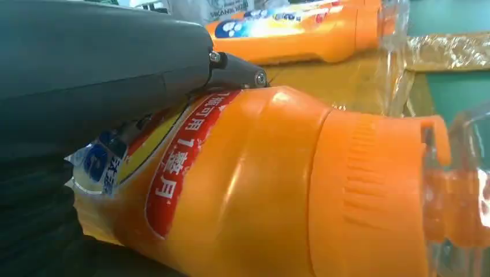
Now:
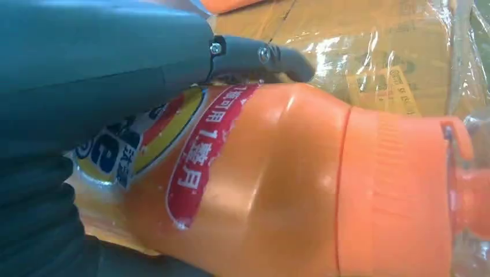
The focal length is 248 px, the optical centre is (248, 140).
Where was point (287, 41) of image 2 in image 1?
hidden
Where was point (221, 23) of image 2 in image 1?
hidden
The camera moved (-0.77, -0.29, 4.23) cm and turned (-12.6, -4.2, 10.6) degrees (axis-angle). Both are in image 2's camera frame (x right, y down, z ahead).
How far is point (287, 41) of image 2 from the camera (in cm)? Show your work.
Same point in image 1: hidden, so can't triangulate
Depth by eye ≈ 23.4 cm
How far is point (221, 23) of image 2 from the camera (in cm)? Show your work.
Same point in image 1: hidden, so can't triangulate
Depth by eye ≈ 32.2 cm
